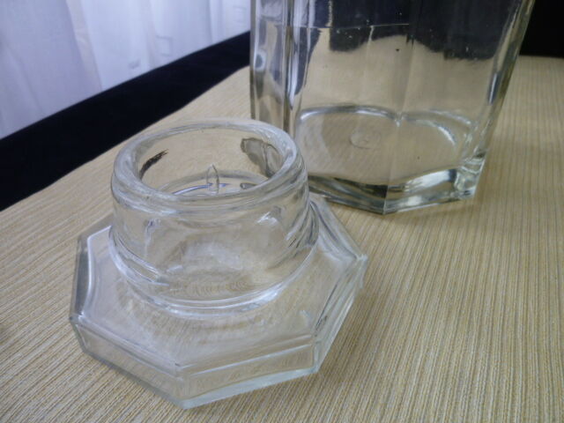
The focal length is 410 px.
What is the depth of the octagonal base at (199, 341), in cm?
17.4
